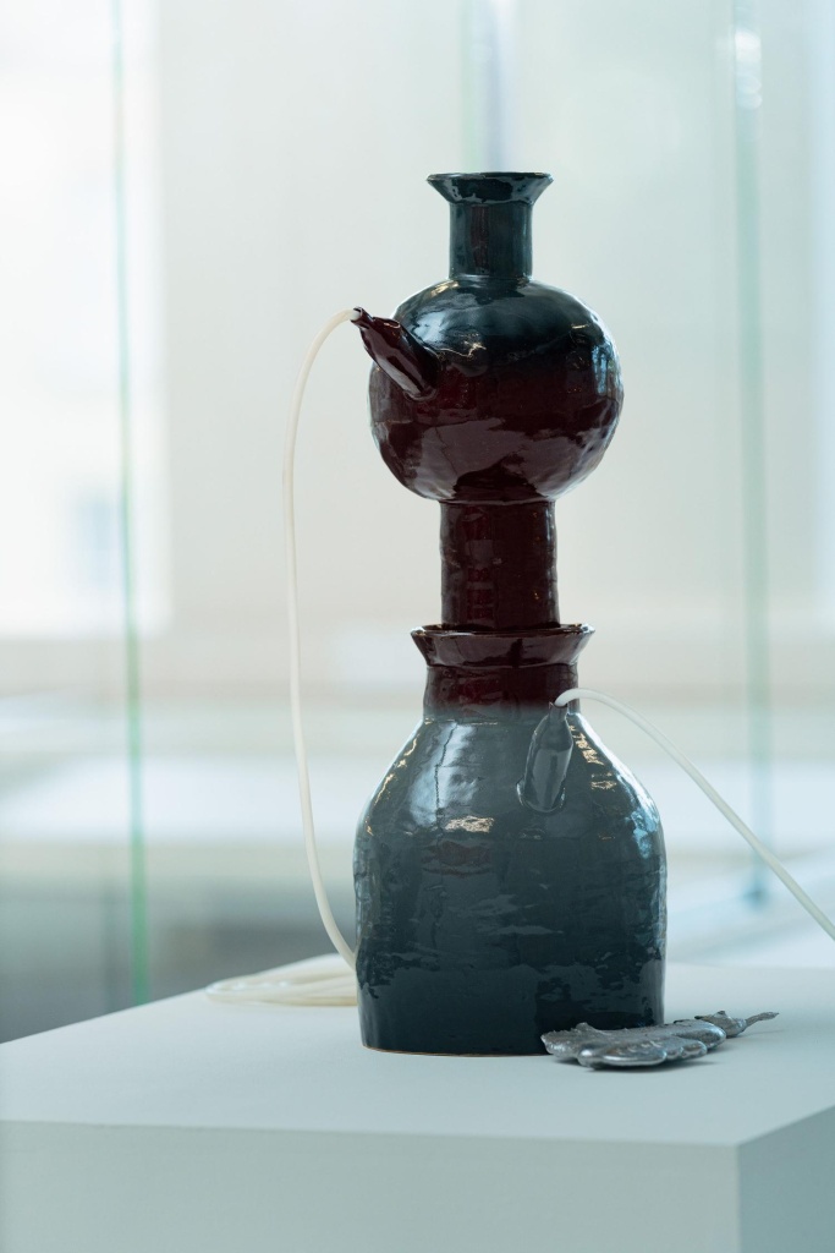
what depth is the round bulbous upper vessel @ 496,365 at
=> About 167 cm from the camera.
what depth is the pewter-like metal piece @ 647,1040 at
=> About 166 cm from the camera.
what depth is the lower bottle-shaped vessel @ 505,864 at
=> About 166 cm from the camera.
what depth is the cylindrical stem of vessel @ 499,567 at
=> About 170 cm from the camera.
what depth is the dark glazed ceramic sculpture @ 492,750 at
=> About 168 cm from the camera.
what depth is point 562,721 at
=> About 168 cm from the camera.
